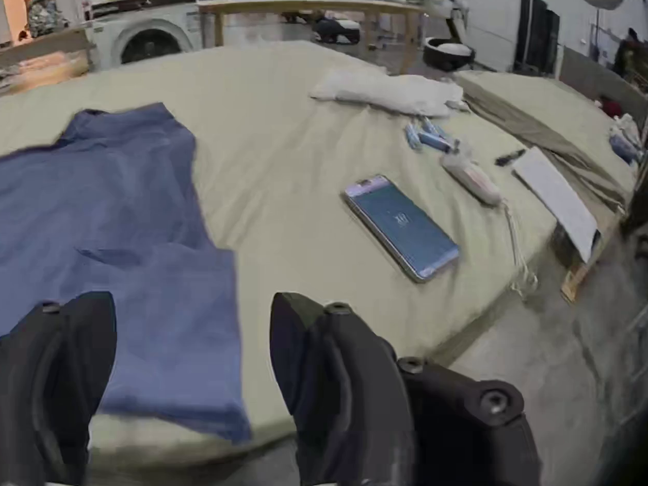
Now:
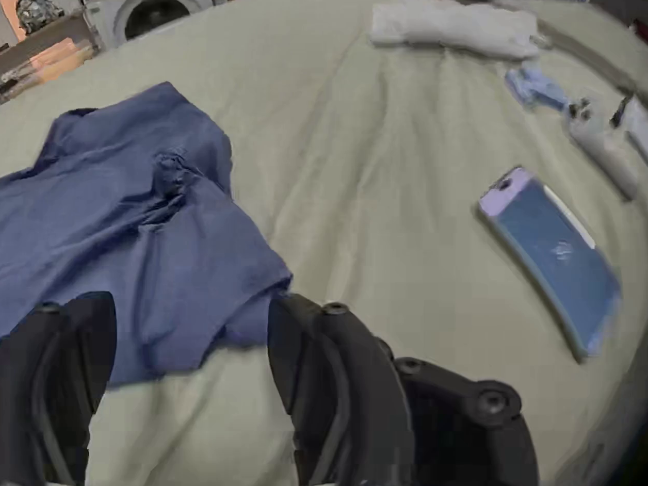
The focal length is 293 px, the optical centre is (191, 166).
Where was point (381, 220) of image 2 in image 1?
[281, 191]
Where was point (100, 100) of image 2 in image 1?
[108, 106]
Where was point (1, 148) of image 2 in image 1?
[15, 129]
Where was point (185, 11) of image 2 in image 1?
[178, 47]
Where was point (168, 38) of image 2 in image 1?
[162, 68]
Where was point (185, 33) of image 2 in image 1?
[178, 67]
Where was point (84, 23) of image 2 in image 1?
[85, 39]
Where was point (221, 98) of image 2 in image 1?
[198, 119]
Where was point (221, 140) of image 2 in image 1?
[194, 141]
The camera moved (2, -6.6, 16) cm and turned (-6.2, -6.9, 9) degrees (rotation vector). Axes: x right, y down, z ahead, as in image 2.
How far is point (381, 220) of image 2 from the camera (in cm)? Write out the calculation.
In image 1: (281, 191)
Lens distortion: too large to triangulate
Estimated depth ≈ 17.7 cm
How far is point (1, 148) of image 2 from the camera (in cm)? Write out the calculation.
In image 1: (15, 129)
Lens distortion: too large to triangulate
Estimated depth ≈ 54.1 cm
